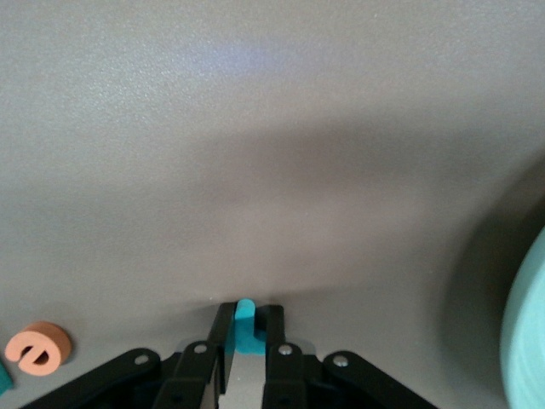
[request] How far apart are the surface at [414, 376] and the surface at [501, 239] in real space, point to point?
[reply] approximately 7.9 centimetres
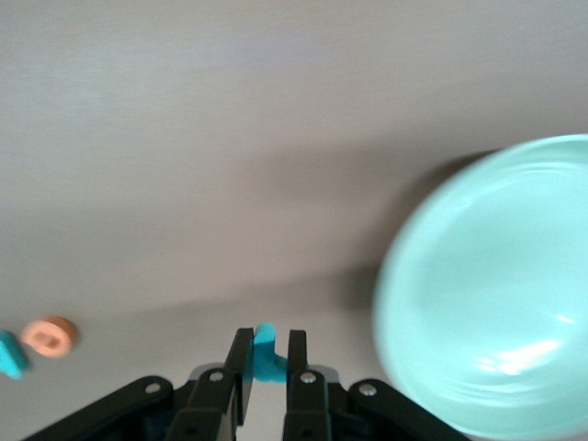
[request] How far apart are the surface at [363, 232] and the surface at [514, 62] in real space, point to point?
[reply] approximately 12.6 centimetres
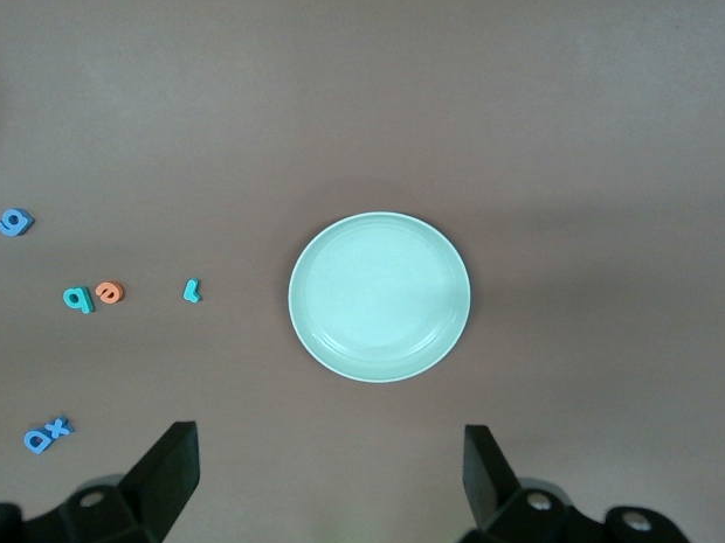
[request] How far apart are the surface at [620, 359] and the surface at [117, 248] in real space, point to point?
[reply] approximately 60.0 centimetres
